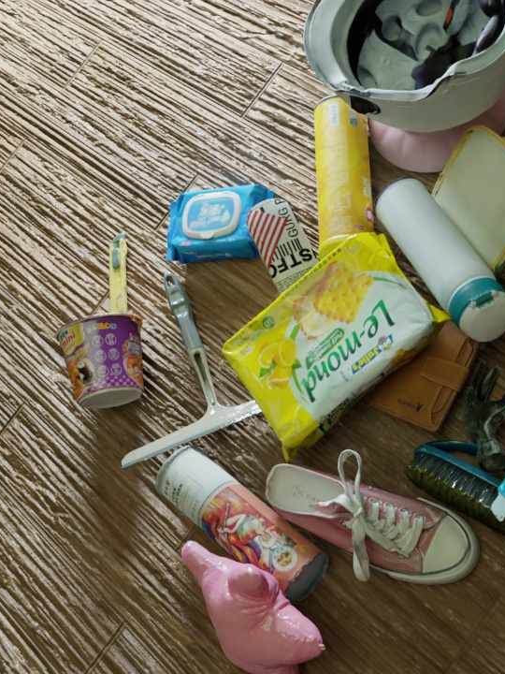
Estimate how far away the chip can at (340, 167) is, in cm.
107.0
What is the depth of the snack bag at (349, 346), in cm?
97.4
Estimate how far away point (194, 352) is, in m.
1.065
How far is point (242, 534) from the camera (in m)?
0.933
